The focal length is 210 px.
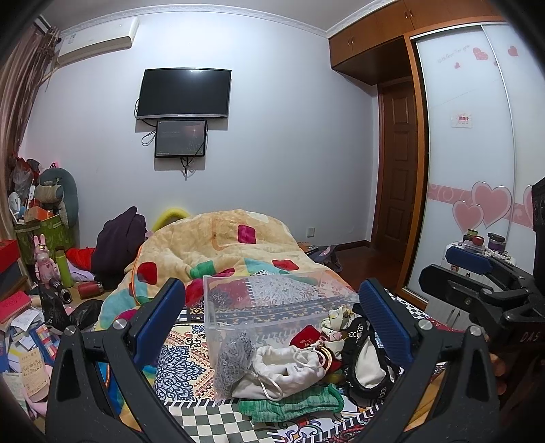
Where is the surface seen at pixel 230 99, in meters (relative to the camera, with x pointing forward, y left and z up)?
(1.521, 0.362, 1.013)

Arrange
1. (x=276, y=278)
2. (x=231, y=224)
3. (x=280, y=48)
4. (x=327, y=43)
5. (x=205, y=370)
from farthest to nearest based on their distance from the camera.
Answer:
(x=327, y=43), (x=280, y=48), (x=231, y=224), (x=276, y=278), (x=205, y=370)

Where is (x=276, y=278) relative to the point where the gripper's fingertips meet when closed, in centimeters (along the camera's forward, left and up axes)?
(38.7, -0.8, -11.4)

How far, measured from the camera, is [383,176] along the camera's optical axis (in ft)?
7.073

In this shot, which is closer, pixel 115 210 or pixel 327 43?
pixel 115 210

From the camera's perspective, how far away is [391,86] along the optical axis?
1794 mm

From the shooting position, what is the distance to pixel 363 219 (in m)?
2.408

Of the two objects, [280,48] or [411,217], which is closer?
[280,48]

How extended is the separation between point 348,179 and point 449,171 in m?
1.280

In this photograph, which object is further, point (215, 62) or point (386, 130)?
point (386, 130)

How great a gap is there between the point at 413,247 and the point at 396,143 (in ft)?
4.249

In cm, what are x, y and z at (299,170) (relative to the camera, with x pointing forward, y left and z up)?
(192.5, -25.0, 46.4)

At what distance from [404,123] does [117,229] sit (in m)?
2.593

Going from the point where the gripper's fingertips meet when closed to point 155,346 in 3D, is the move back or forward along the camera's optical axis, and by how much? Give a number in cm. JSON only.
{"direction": "back", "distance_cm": 6.4}

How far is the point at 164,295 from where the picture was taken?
0.282 ft

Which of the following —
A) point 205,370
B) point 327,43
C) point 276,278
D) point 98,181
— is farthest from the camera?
point 327,43

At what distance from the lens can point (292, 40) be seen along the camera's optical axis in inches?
61.03

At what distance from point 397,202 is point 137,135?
2566mm

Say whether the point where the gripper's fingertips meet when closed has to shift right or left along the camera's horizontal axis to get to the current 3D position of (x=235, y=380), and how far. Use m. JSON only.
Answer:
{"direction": "left", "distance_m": 0.042}

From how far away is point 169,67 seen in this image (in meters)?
1.238

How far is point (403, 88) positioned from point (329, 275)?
2294mm

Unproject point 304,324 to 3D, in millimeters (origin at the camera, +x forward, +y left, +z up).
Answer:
(268, -44, -148)

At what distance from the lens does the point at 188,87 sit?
4.273 feet

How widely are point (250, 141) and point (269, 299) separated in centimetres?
149.3

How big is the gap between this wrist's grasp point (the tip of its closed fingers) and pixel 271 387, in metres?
0.140

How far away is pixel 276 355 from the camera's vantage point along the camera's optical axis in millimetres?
214

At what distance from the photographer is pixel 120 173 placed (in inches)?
51.85
